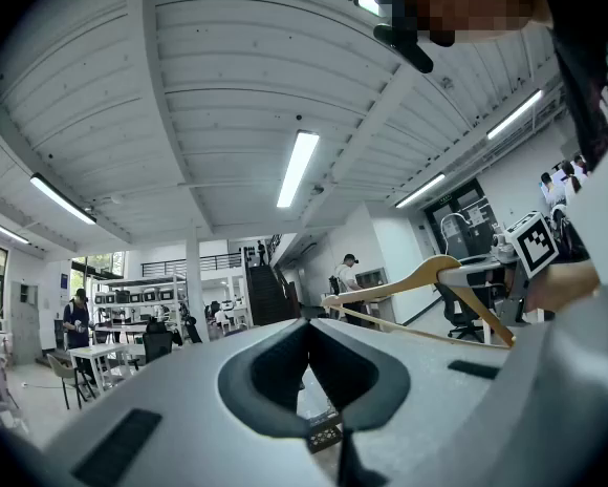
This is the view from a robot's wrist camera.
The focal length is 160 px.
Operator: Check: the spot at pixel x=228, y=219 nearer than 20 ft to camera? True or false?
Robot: true
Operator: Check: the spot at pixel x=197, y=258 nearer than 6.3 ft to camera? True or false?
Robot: false
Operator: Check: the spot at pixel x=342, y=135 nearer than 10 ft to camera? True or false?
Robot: true
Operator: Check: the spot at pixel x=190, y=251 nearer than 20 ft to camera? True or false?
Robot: true
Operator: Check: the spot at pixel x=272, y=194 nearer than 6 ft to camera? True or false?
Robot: false
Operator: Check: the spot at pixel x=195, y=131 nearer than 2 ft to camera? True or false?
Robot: false
